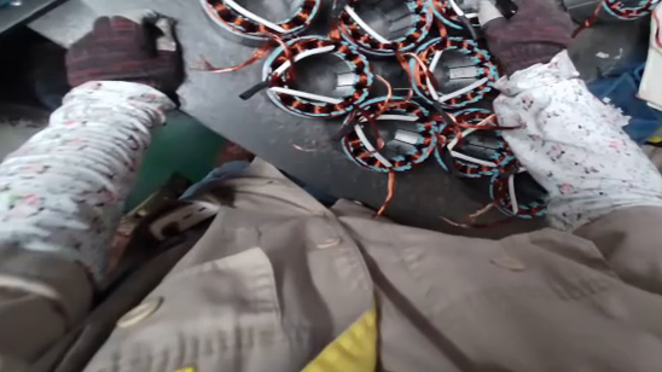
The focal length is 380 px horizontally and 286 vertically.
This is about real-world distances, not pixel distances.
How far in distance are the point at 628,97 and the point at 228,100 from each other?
0.630 metres

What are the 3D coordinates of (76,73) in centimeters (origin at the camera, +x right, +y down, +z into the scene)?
(-24.2, -14.5, 36.7)

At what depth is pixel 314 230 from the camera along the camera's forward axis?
0.339m

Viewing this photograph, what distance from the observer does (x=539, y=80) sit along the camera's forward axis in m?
0.334

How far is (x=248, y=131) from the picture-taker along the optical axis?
0.464m

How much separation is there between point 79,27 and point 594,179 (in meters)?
0.533

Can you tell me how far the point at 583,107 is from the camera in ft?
1.048

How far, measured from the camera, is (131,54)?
349 mm

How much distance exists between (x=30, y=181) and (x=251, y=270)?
5.98 inches

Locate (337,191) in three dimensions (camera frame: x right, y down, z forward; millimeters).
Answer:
(10, 4, 526)

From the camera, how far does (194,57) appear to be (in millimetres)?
418

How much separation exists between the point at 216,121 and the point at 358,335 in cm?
35.1

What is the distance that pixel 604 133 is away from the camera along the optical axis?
1.012 feet

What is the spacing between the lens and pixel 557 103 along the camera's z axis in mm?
325

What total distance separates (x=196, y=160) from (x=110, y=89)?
859 mm

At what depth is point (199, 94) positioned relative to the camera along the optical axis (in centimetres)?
43.8

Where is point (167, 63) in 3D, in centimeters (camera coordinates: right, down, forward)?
(-16.6, -16.5, 37.4)

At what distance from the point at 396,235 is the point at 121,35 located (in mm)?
343
